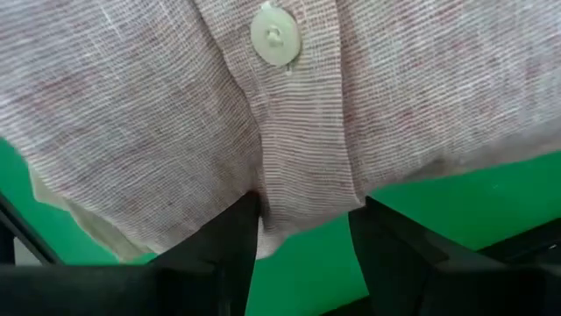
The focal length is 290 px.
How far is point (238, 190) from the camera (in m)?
0.107
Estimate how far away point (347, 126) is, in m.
0.081
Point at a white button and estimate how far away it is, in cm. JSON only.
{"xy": [275, 33], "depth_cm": 7.1}
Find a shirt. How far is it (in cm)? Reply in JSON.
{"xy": [156, 123], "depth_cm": 8.7}
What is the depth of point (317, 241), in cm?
23.7
